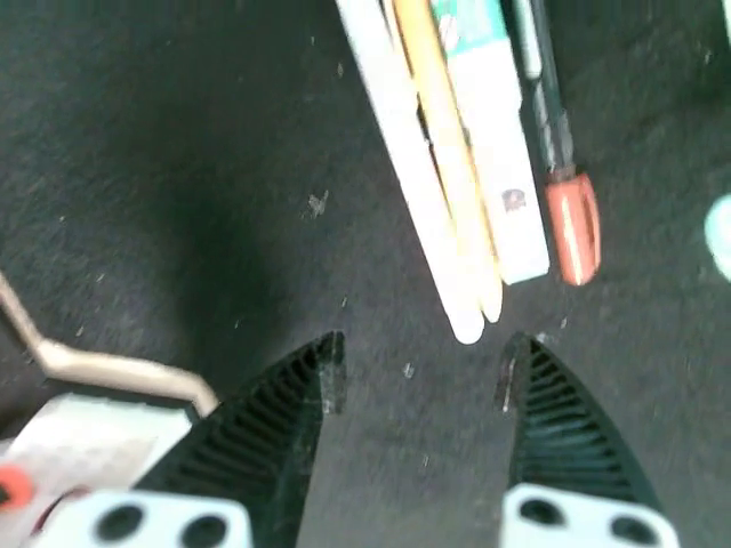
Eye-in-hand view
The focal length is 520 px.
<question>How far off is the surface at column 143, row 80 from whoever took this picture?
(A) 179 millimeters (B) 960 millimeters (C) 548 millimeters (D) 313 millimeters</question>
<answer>(A)</answer>
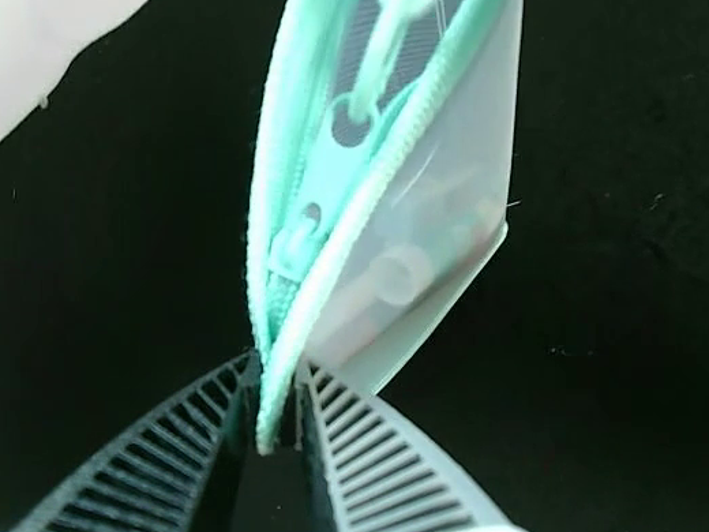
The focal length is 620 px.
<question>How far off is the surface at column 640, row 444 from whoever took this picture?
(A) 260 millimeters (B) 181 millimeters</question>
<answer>(A)</answer>
